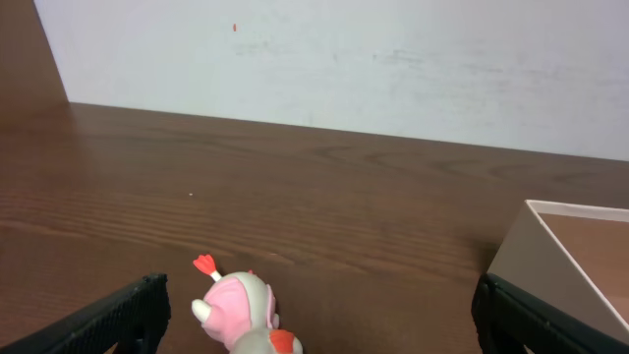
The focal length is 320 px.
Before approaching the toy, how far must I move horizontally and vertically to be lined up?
You'd go 0.054 metres to the left and 0.110 metres down.
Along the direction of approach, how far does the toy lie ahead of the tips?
About 0.084 metres.
